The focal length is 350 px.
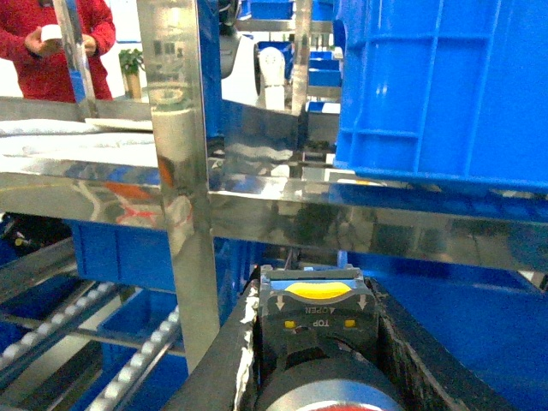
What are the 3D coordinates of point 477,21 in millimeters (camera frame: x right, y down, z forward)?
(102, -99, 180)

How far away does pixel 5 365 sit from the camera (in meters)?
0.582

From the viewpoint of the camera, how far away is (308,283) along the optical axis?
0.290 feet

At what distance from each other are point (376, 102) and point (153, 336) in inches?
25.42

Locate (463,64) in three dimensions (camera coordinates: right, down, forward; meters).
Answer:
(0.098, -0.080, 0.187)

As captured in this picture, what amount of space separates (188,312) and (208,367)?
24.7 centimetres

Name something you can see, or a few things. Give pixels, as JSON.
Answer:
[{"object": "red jacket", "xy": [67, 80]}]

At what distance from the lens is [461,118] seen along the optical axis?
0.195 m

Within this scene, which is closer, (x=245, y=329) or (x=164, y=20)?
(x=245, y=329)

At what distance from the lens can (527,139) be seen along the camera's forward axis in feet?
0.634

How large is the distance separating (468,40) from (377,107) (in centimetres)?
5.7

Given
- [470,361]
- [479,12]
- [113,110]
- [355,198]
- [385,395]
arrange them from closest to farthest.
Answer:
1. [385,395]
2. [479,12]
3. [355,198]
4. [470,361]
5. [113,110]

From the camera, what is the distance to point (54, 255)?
3.185 feet

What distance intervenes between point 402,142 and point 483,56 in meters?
0.060

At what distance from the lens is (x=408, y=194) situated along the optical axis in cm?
24.3

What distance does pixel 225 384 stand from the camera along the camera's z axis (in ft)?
0.203

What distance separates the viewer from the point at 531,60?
0.596ft

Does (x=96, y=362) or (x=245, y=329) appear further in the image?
(x=96, y=362)
